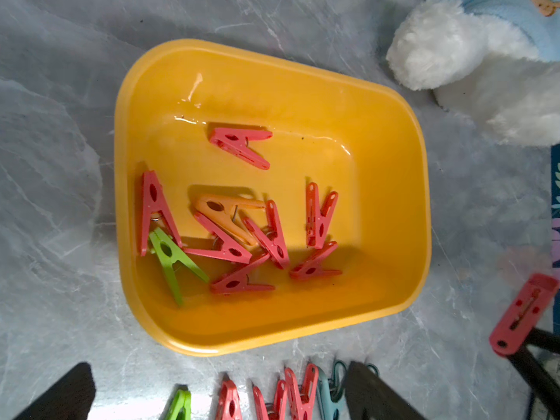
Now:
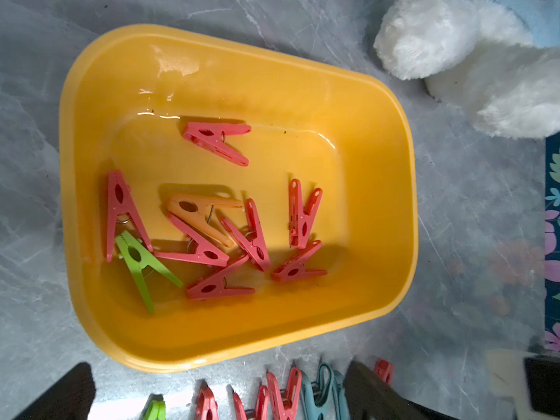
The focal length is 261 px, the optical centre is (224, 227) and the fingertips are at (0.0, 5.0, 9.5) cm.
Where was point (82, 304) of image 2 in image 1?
[132, 289]
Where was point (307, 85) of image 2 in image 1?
[325, 94]
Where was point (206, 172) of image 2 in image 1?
[230, 174]
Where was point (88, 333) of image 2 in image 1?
[135, 316]
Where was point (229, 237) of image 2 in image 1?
[251, 236]
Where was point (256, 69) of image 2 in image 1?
[281, 79]
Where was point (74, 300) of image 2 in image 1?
[123, 286]
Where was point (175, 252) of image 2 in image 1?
[202, 249]
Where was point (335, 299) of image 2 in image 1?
[349, 297]
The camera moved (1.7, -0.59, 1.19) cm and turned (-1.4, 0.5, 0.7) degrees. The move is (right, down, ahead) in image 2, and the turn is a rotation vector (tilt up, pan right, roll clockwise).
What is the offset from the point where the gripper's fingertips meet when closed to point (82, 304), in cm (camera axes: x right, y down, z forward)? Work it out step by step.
Same point in image 1: (132, 289)
Lens distortion: small
Corrected for the turn = (132, 289) rotated by (1.4, -0.5, -0.7) degrees = (131, 284)
Shift in x = 131 − 82 = 49 px
Pixels from centre = 131 − 224 = -93 px
Depth = (focal length × move right − pixels from centre × move ahead) / shift = (261 × 1.7 − (-93) × 1.19) / 49 = (443.7 − (-110.67)) / 49 = 554.37 / 49 = 11.3 cm
Right of the camera ≈ -6.1 cm
Down from the camera ≈ 3.1 cm
From the fingertips = (right, down, depth) − fingertips = (-6.1, 3.1, 11.3) − (0.0, 5.0, 9.5) = (-6.1, -1.9, 1.8) cm
If I closed now, would that point be between the fingertips? no
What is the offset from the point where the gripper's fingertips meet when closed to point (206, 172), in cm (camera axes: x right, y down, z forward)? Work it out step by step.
Same point in image 1: (230, 174)
Lens distortion: small
Corrected for the turn = (230, 174) rotated by (1.4, -0.5, -0.7) degrees = (227, 167)
Shift in x = 227 − 206 = 21 px
Pixels from centre = 227 − 224 = 3 px
Depth = (focal length × move right − pixels from centre × move ahead) / shift = (261 × 1.7 − 3 × 1.19) / 21 = (443.7 − 3.57) / 21 = 440.13 / 21 = 21.0 cm
Right of the camera ≈ -1.5 cm
Down from the camera ≈ -4.2 cm
From the fingertips = (right, down, depth) − fingertips = (-1.5, -4.2, 21.0) − (0.0, 5.0, 9.5) = (-1.5, -9.2, 11.5) cm
If I closed now, would that point be between the fingertips? no
